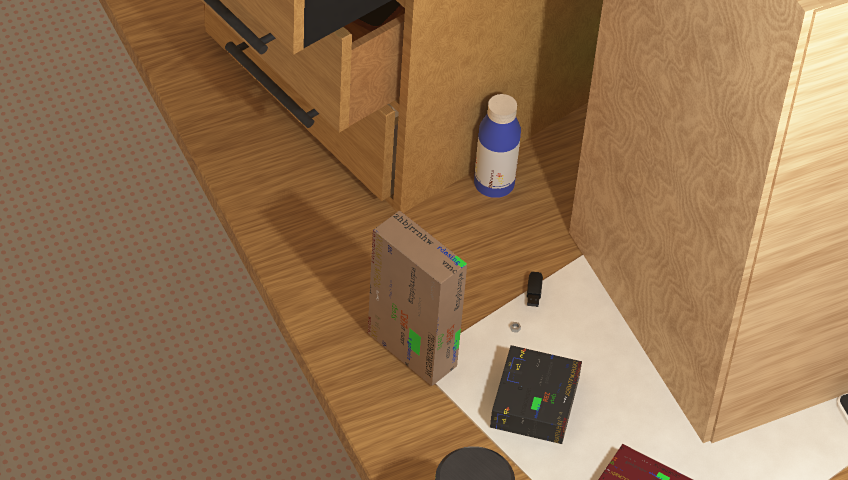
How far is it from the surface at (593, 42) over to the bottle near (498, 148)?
0.17 meters
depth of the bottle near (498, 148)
2.58 meters
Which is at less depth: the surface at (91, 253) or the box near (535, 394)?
the box near (535, 394)
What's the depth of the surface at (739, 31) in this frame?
2.10 meters
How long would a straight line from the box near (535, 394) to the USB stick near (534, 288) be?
0.15 meters
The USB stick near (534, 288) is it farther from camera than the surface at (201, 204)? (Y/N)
N
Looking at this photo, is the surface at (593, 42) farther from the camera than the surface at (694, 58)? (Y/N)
Y
